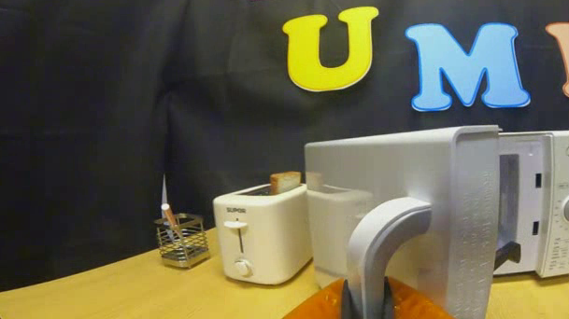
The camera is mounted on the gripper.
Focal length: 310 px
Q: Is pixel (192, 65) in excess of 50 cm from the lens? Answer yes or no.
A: Yes
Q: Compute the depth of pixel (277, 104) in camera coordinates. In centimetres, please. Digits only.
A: 94.6
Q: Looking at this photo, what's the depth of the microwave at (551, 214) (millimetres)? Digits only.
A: 272
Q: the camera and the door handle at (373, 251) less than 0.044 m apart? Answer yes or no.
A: No
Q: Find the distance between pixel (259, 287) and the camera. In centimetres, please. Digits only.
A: 45.0
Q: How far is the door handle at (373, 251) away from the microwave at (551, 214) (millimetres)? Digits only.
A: 342
